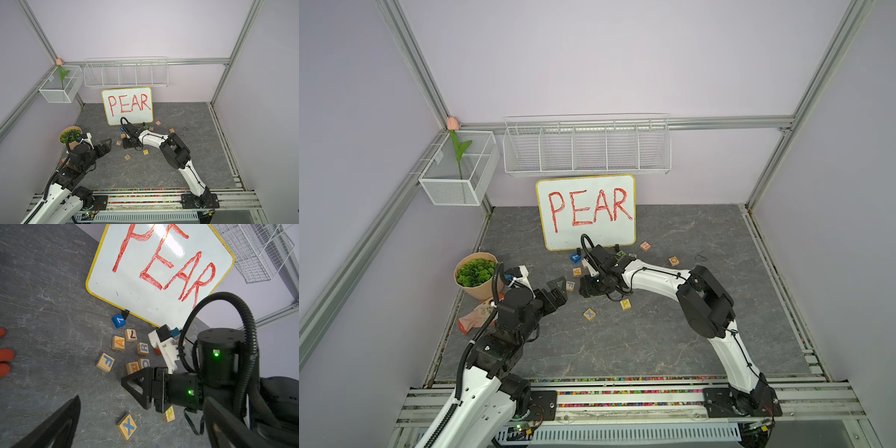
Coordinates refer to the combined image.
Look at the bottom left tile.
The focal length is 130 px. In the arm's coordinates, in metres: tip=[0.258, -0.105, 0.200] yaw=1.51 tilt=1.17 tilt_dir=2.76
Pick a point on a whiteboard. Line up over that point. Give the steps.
Whiteboard: at (161, 281)
Spot straight below the gripper: (72, 417)
Gap right in the image ≈ 0.121 m
Gap up in the image ≈ 0.307 m
Image right, in the arm's axes = (cos(yaw), sin(yaw)) = (cos(1.51), sin(1.51)) = (0.061, 0.998)
Image up, in the arm's axes = (-sin(yaw), cos(yaw)) = (-0.998, 0.061)
Move = gap right * image right + gap up * image up = 0.121 * (0.061, 0.998) + 0.307 * (-0.998, 0.061) = (-0.299, 0.139) m
Goal = tip + move = (0.258, -0.105) + (-0.299, 0.139) = (-0.041, 0.034) m
Distance to move = sqrt((-0.299)^2 + 0.139^2) = 0.330 m
Lined up to begin with (within 0.02 m)? 0.330 >= 0.02, so no
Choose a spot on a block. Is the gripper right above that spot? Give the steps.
Block: at (118, 343)
Spot straight below the gripper: (72, 417)
Gap right in the image ≈ 0.064 m
Gap up in the image ≈ 0.154 m
Image right, in the arm's axes = (cos(yaw), sin(yaw)) = (cos(1.51), sin(1.51)) = (0.061, 0.998)
Image up, in the arm's axes = (-sin(yaw), cos(yaw)) = (-0.998, 0.061)
Move = gap right * image right + gap up * image up = 0.064 * (0.061, 0.998) + 0.154 * (-0.998, 0.061) = (-0.150, 0.073) m
Goal = tip + move = (0.258, -0.105) + (-0.150, 0.073) = (0.108, -0.032) m
Distance to move = sqrt((-0.150)^2 + 0.073^2) = 0.167 m
Lined up (within 0.02 m)? 0.167 >= 0.02, so no
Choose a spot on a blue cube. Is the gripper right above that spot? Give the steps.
Blue cube: at (119, 321)
Spot straight below the gripper: (72, 417)
Gap right in the image ≈ 0.058 m
Gap up in the image ≈ 0.217 m
Image right, in the arm's axes = (cos(yaw), sin(yaw)) = (cos(1.51), sin(1.51)) = (0.061, 0.998)
Image up, in the arm's axes = (-sin(yaw), cos(yaw)) = (-0.998, 0.061)
Move = gap right * image right + gap up * image up = 0.058 * (0.061, 0.998) + 0.217 * (-0.998, 0.061) = (-0.213, 0.071) m
Goal = tip + move = (0.258, -0.105) + (-0.213, 0.071) = (0.045, -0.034) m
Distance to move = sqrt((-0.213)^2 + 0.071^2) = 0.225 m
Lined up (within 0.02 m)? 0.225 >= 0.02, so no
